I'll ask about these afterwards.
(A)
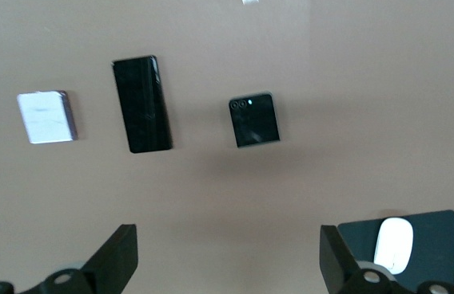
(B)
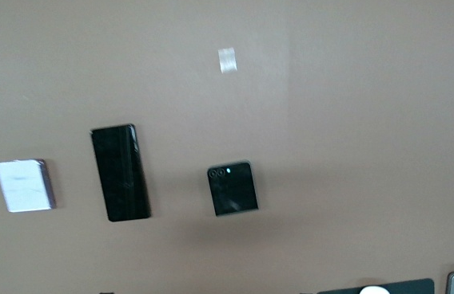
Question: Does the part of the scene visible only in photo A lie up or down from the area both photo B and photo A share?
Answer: Down.

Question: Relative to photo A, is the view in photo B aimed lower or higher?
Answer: Higher.

